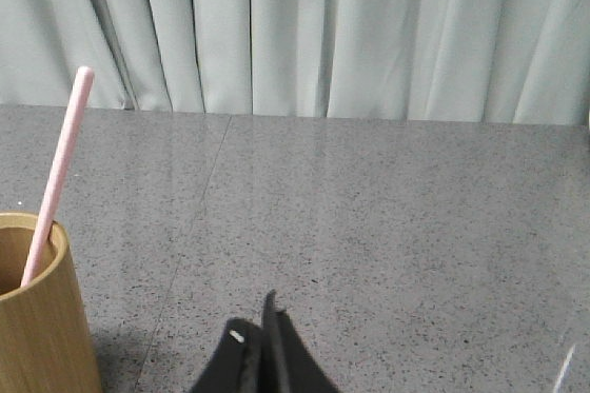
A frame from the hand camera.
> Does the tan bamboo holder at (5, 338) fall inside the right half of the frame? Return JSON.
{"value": "no"}
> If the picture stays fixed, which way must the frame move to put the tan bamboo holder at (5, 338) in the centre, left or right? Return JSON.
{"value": "left"}
